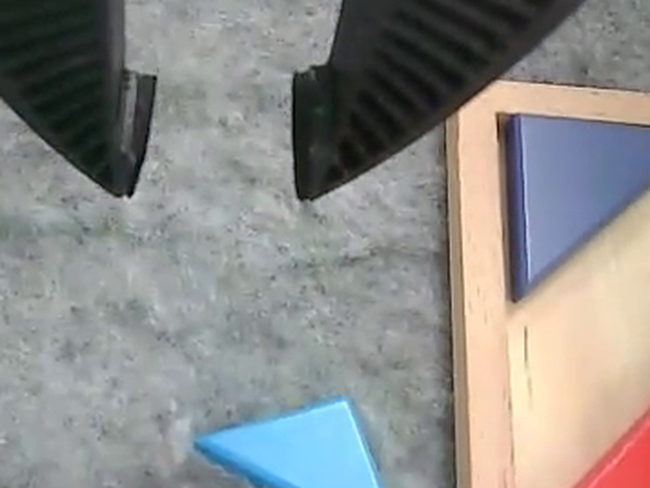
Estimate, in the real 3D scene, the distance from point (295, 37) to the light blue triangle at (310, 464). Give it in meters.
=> 0.114 meters.
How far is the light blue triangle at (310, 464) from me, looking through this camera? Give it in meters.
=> 0.166 meters.
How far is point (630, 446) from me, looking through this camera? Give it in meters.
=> 0.178 meters.
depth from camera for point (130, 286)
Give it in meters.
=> 0.185 meters.
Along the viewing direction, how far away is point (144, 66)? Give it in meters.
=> 0.210 meters.
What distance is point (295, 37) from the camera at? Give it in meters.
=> 0.221 meters.
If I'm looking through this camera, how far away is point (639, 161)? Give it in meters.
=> 0.208 meters.
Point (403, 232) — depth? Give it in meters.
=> 0.202 meters.
